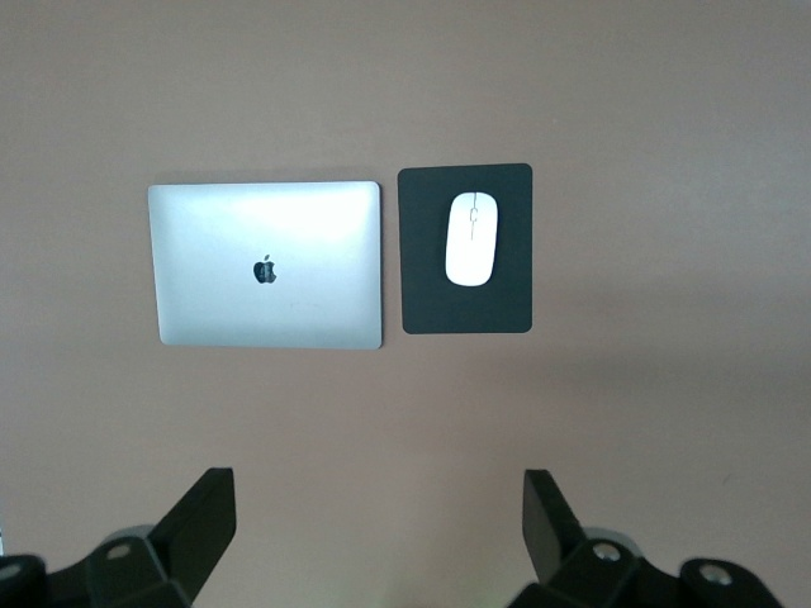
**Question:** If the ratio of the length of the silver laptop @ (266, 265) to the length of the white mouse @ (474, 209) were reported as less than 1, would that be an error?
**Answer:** Yes

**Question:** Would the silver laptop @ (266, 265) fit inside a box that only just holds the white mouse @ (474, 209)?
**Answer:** No

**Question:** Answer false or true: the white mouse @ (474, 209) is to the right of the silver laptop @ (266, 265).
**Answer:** True

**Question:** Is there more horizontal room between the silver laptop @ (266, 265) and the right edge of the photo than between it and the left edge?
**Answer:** Yes

